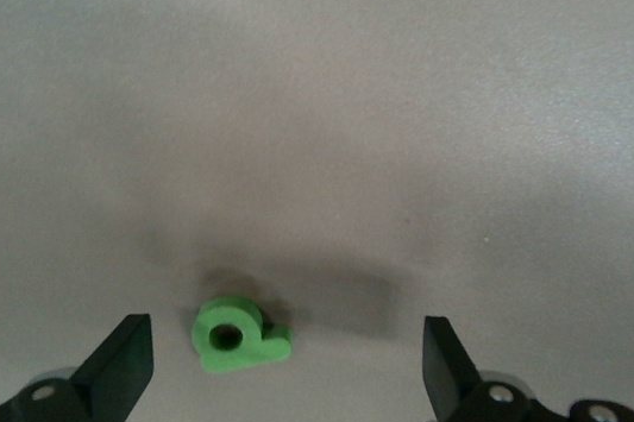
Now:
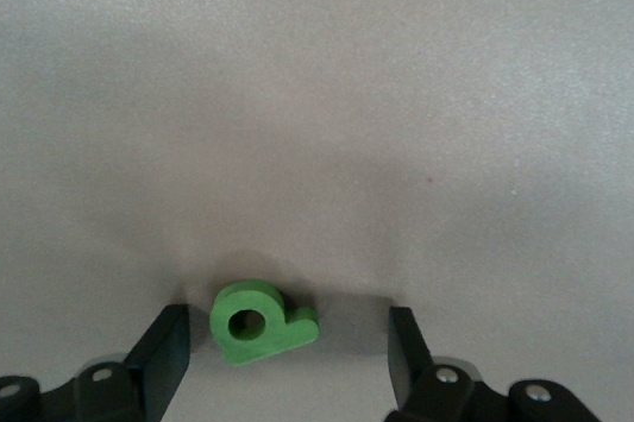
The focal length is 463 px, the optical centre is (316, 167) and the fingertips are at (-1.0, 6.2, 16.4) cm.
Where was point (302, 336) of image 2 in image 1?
[276, 352]
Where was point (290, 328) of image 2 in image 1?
[265, 345]
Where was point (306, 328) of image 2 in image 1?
[279, 346]
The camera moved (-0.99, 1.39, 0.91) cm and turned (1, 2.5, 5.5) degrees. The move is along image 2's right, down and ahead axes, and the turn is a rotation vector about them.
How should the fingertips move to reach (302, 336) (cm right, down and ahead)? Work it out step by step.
Same point in image 1: (276, 352)
Lens distortion: small
Corrected for the turn = (276, 352) rotated by (-1, -2.5, -5.5) degrees = (274, 366)
Disparity in y = 366 - 336 = 30 px
Pixels from centre = 366 - 167 = 199 px
Depth = (focal length * move down - pixels from centre * move ahead) / disparity = (463 * 1.39 - 199 * 0.91) / 30 = (643.57 - 181.09) / 30 = 462.48 / 30 = 15.4 cm
Right of the camera = (x - centre x) * depth / focal length = (302 - 316) * 15.4 / 463 = -0.5 cm
Down from the camera = (y - centre y) * depth / focal length = (336 - 167) * 15.4 / 463 = 5.6 cm
From the fingertips = (right, down, depth) - fingertips = (-0.5, 5.6, 15.4) - (-1.0, 6.2, 16.4) = (0.5, -0.6, -1.0) cm
Between the fingers? yes
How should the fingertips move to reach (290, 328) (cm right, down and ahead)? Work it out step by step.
Same point in image 1: (265, 345)
Lens distortion: small
Corrected for the turn = (265, 345) rotated by (-1, -2.5, -5.5) degrees = (262, 360)
Disparity in y = 360 - 328 = 32 px
Pixels from centre = 360 - 167 = 193 px
Depth = (focal length * move down - pixels from centre * move ahead) / disparity = (463 * 1.39 - 193 * 0.91) / 32 = (643.57 - 175.63) / 32 = 467.94 / 32 = 14.6 cm
Right of the camera = (x - centre x) * depth / focal length = (290 - 316) * 14.6 / 463 = -0.8 cm
Down from the camera = (y - centre y) * depth / focal length = (328 - 167) * 14.6 / 463 = 5.1 cm
From the fingertips = (right, down, depth) - fingertips = (-0.8, 5.1, 14.6) - (-1.0, 6.2, 16.4) = (0.2, -1.1, -1.8) cm
Between the fingers? maybe
